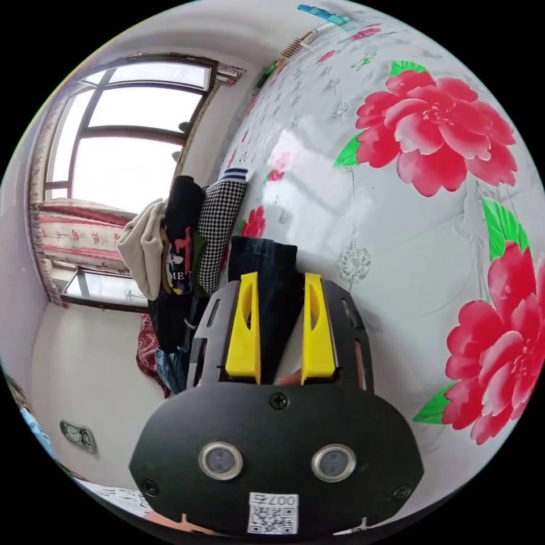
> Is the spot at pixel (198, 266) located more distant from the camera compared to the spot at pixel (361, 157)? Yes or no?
Yes.
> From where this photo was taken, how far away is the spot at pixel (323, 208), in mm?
173 millimeters.
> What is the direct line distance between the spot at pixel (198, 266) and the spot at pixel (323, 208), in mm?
466 millimeters.
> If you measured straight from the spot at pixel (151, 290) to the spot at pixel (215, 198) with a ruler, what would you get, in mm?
410 millimeters.
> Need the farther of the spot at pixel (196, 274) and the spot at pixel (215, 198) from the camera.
The spot at pixel (196, 274).
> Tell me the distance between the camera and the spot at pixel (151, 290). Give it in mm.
499 millimeters.
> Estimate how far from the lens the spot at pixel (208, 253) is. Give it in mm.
496 millimeters.
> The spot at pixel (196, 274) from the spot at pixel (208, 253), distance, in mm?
97 millimeters.
